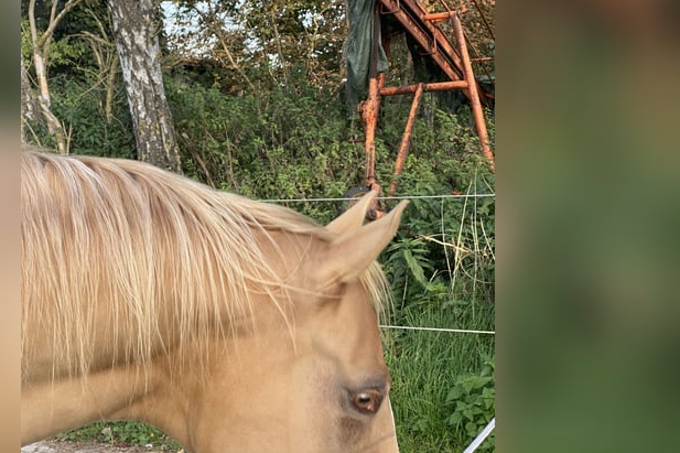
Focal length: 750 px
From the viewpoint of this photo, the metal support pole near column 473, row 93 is 4646 millimetres away.
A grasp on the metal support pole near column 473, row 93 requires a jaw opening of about 53 millimetres.
